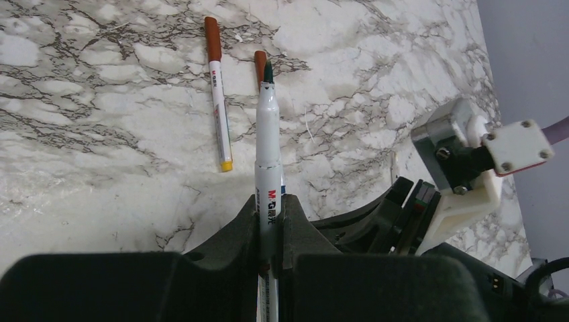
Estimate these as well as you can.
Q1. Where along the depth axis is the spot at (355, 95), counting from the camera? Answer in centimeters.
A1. That's 37.7 cm.

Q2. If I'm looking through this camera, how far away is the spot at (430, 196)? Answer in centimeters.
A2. The depth is 18.2 cm.

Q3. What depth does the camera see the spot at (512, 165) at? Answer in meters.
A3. The depth is 0.120 m.

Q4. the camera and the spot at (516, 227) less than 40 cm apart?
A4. No.

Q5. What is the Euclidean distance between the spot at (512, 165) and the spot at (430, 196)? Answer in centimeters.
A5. About 6.5 cm, straight-line.

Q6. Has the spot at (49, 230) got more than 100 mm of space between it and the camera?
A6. Yes.

